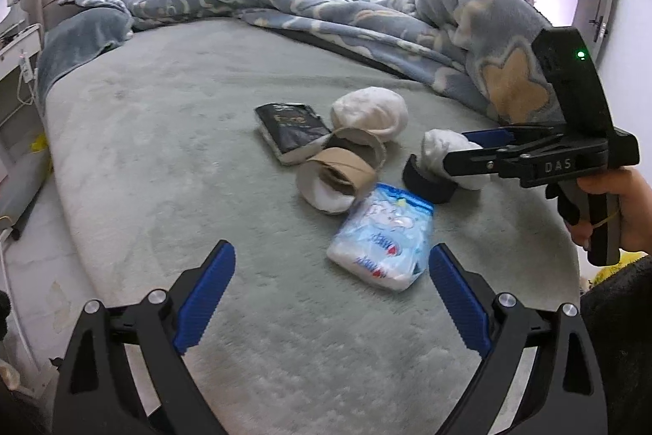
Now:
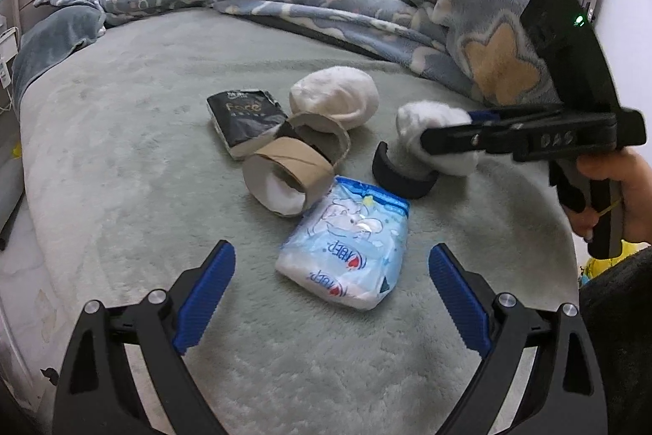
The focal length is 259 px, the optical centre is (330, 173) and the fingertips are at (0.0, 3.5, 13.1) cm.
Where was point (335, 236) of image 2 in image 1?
[377, 229]
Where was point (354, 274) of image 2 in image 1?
[393, 259]
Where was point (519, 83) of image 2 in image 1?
[530, 103]
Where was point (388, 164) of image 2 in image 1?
[418, 172]
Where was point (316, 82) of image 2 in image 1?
[356, 100]
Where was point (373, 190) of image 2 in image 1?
[405, 194]
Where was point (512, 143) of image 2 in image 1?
[521, 169]
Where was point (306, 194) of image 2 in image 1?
[355, 195]
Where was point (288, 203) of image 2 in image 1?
[333, 203]
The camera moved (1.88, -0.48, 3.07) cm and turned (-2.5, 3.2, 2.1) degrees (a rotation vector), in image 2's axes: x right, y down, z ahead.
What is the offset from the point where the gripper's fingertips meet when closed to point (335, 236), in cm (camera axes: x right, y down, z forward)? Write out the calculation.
In image 1: (377, 229)
Lens distortion: small
Corrected for the turn = (377, 229) rotated by (2.5, -3.2, -2.1) degrees = (364, 215)
Shift in x = 364 - 335 = 29 px
Pixels from centre = 364 - 330 = 34 px
Depth = (focal length * move right - pixels from centre * move ahead) / shift = (259 * 1.88 - 34 * 3.07) / 29 = (486.92 - 104.38) / 29 = 382.54 / 29 = 13.2 cm
Right of the camera = (x - centre x) * depth / focal length = (335 - 330) * 13.2 / 259 = 0.3 cm
Down from the camera = (y - centre y) * depth / focal length = (236 - 173) * 13.2 / 259 = 3.2 cm
Offset = (right, down, depth) - fingertips = (0.3, 3.2, 13.2) - (0.0, 3.5, 13.1) = (0.3, -0.3, 0.1) cm
Would closing now pinch that exact spot? yes
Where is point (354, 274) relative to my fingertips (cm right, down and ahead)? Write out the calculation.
In image 1: (393, 259)
Lens distortion: small
Corrected for the turn = (393, 259) rotated by (2.5, -3.2, -2.1) degrees = (380, 244)
Shift in y = 244 - 274 = -30 px
Pixels from centre = 244 - 173 = 71 px
Depth = (focal length * move down - pixels from centre * move ahead) / shift = (259 * (-0.48) - 71 * 3.07) / (-30) = (-124.32 - 217.97) / (-30) = -342.29 / (-30) = 11.4 cm
Right of the camera ≈ 1.1 cm
Down from the camera ≈ 4.7 cm
Offset = (right, down, depth) - fingertips = (1.1, 4.7, 11.4) - (0.0, 3.5, 13.1) = (1.1, 1.2, -1.7) cm
Would closing now pinch that exact spot? yes
